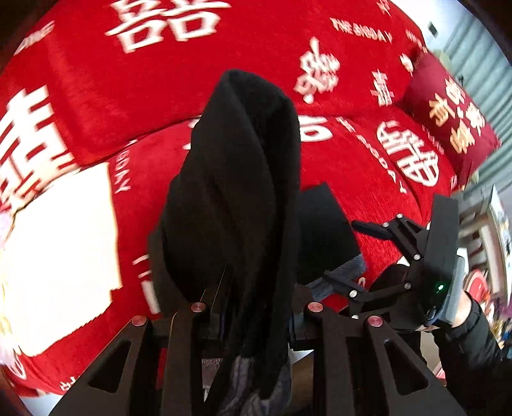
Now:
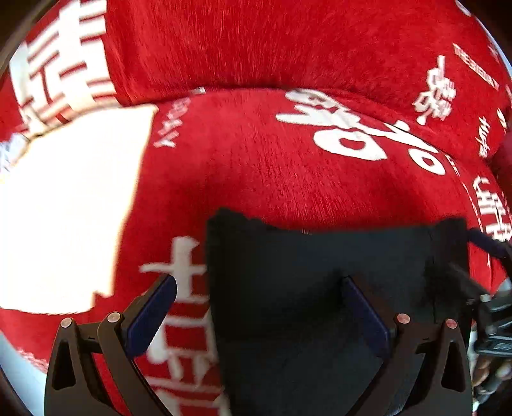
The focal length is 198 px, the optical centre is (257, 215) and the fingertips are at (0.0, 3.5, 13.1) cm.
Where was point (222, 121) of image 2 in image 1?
[154, 162]
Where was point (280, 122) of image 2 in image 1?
[188, 150]
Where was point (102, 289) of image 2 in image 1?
[114, 286]
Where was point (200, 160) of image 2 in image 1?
[149, 194]
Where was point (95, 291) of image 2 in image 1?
[110, 289]
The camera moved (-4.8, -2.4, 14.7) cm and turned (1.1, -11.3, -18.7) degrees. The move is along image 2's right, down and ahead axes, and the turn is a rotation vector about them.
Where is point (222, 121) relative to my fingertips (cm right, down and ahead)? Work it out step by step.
Same point in image 1: (154, 162)
Lens distortion: too large to triangulate
Estimated depth ≈ 25.3 cm
Right of the camera ≈ -4.9 cm
Down from the camera ≈ -13.3 cm
Offset = (right, down, depth) - fingertips = (-4.9, -13.3, 25.3) - (0.0, 3.5, 13.1) = (-4.9, -16.8, 12.2) cm
Is that point where the fingertips would close? no
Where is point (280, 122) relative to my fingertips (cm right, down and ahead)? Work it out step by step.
Same point in image 1: (188, 150)
Lens distortion: too large to triangulate
Estimated depth ≈ 25.9 cm
Right of the camera ≈ 3.3 cm
Down from the camera ≈ -13.4 cm
Offset = (right, down, depth) - fingertips = (3.3, -13.4, 25.9) - (0.0, 3.5, 13.1) = (3.3, -16.9, 12.8) cm
Is that point where the fingertips would close? no
